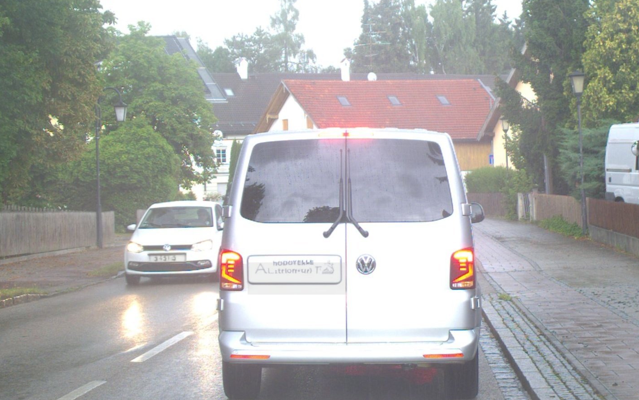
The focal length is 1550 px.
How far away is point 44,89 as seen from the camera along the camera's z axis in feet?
99.6

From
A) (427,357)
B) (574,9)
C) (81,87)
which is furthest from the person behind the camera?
(574,9)

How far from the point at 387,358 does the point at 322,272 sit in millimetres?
723

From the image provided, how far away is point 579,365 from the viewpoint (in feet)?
41.0

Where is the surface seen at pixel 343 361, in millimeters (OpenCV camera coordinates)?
(159, 1073, 10330)

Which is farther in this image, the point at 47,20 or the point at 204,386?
the point at 47,20

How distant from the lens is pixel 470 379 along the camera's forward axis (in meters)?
10.3

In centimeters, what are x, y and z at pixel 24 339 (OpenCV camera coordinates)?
(-312, 147, 1642)

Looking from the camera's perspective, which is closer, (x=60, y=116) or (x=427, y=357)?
(x=427, y=357)

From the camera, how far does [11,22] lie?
2855 centimetres

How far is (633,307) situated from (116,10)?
24.5 metres

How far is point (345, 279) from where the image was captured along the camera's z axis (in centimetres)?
1035

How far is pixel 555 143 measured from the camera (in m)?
46.9

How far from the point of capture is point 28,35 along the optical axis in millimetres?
33288

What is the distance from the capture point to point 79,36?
112ft

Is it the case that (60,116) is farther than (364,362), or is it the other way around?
(60,116)

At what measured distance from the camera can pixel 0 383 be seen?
41.1 feet

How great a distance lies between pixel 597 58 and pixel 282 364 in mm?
34408

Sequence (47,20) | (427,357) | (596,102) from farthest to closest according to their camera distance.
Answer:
(596,102), (47,20), (427,357)

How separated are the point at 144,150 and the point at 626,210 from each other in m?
29.5

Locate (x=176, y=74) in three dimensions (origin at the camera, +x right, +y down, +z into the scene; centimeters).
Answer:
(-633, -552, 6870)

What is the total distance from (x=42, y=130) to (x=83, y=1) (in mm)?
3423

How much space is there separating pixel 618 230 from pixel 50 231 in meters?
13.6
